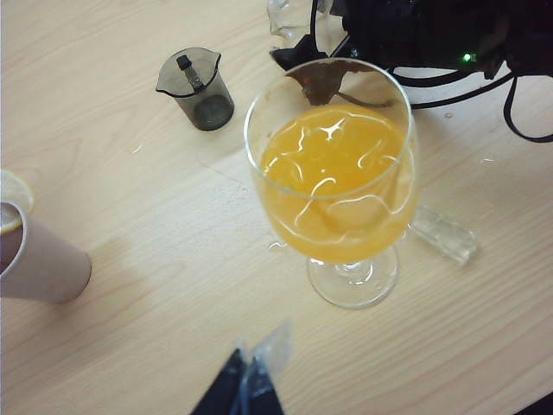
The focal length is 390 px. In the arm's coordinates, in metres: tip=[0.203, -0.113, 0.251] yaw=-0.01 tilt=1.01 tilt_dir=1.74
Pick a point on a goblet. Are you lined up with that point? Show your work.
Goblet: pixel (337, 173)
Spot straight below the gripper: (348, 401)
Error right in the picture ≈ 0.018 m (measured in the arm's xy plane; from this camera angle, the point appears left of the landing spot)
Error up in the picture ≈ 0.089 m
Picture right, in the arm's axes = (cos(yaw), sin(yaw)) = (cos(-0.01), sin(-0.01)) = (1.000, -0.010)
Picture up, in the arm's axes = (-sin(yaw), cos(yaw)) = (0.010, 1.000)
Move = error right * picture right + error up * picture up = 0.018 * (1.000, -0.010) + 0.089 * (0.010, 1.000) = (0.019, 0.089) m
Target = tip + move = (0.203, -0.113) + (0.019, 0.089) = (0.222, -0.024) m
Length of the move = sqrt(0.019^2 + 0.089^2) = 0.091 m
Lined up (within 0.02 m)? 0.091 >= 0.02, so no
